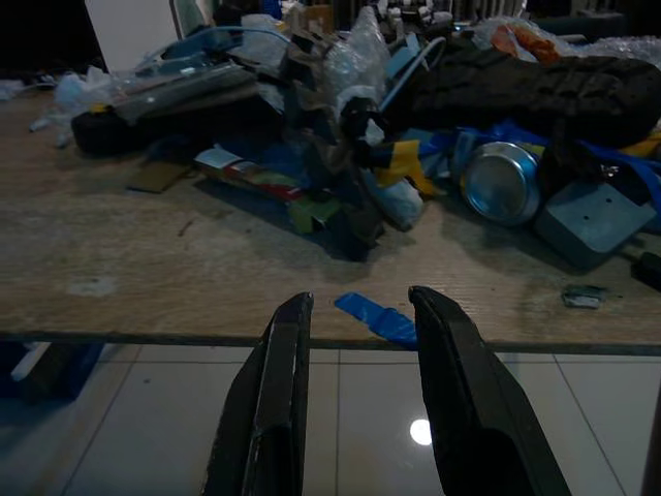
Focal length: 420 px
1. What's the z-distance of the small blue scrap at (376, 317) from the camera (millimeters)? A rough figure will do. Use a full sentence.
The small blue scrap at (376, 317) lies at roughly 245 mm from the camera.
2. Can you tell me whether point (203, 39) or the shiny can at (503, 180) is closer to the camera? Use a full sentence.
From the camera's viewpoint, the closer of point (203, 39) and the shiny can at (503, 180) is the shiny can at (503, 180).
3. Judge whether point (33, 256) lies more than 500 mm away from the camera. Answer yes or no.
No.
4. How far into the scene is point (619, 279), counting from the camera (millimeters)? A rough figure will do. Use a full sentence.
The distance between the lens and point (619, 279) is 257 mm.
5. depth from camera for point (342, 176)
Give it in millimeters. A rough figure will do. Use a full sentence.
The distance between the lens and point (342, 176) is 309 mm.
